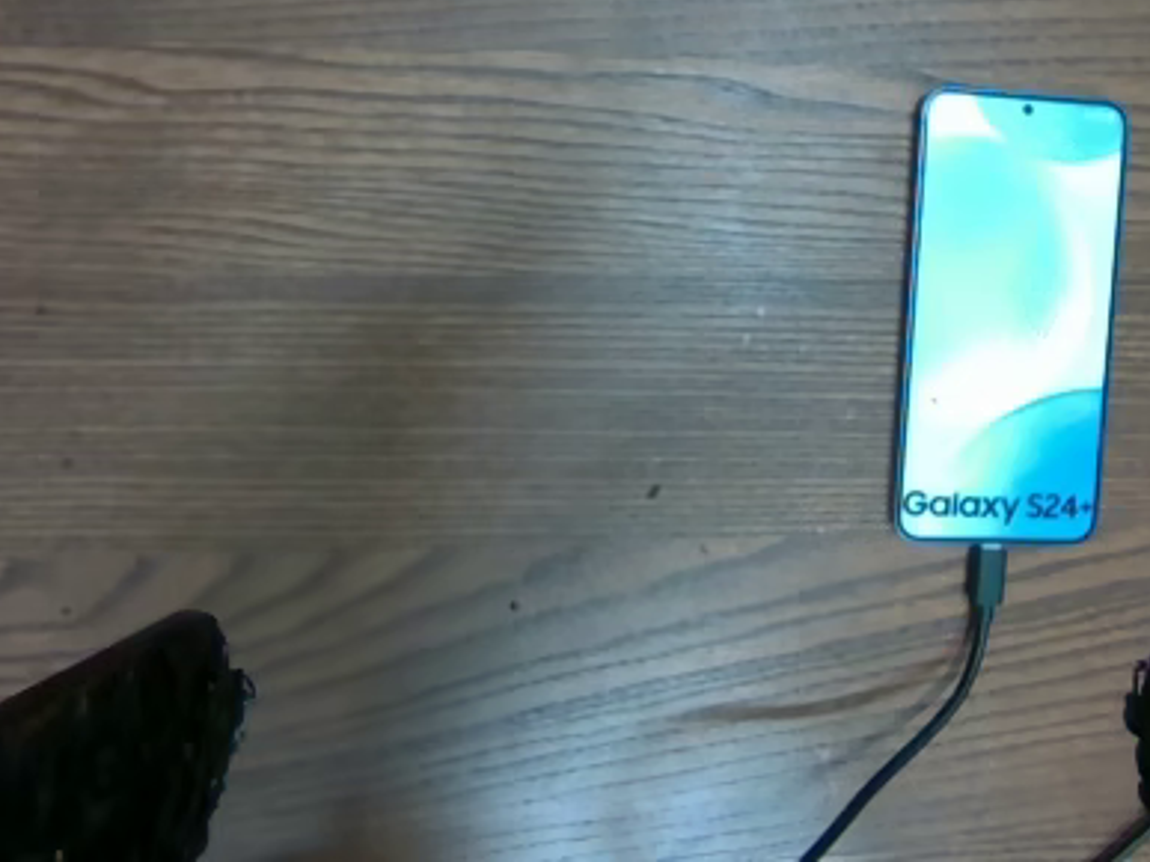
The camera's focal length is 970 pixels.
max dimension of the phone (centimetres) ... 16
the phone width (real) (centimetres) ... 7
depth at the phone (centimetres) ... 33
